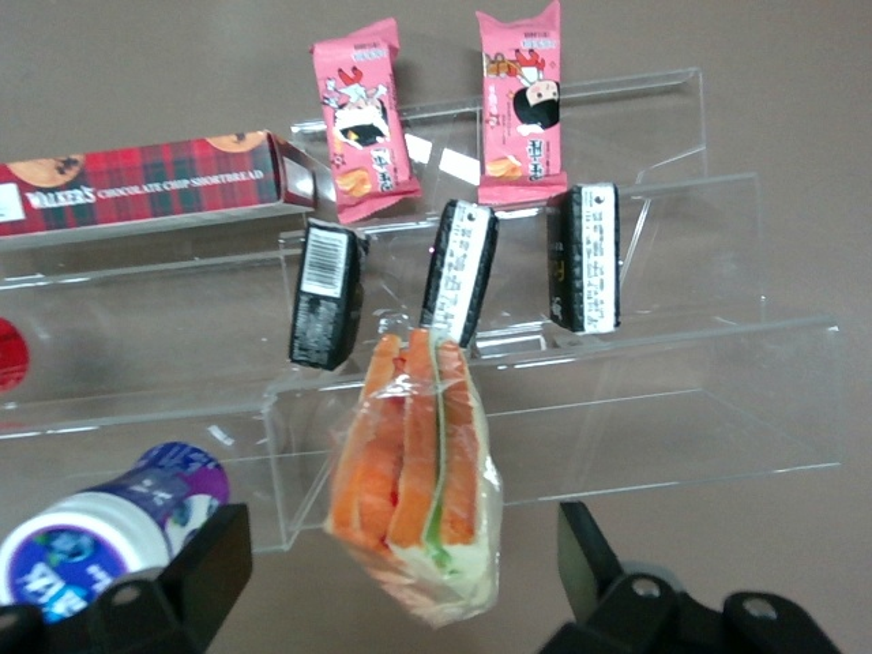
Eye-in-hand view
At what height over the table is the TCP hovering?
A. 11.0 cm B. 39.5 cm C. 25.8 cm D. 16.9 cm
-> C.
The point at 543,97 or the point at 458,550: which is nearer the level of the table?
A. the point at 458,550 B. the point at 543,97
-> B.
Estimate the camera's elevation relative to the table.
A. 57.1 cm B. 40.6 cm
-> B.
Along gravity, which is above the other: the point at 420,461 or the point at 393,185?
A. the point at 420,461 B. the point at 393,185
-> A.
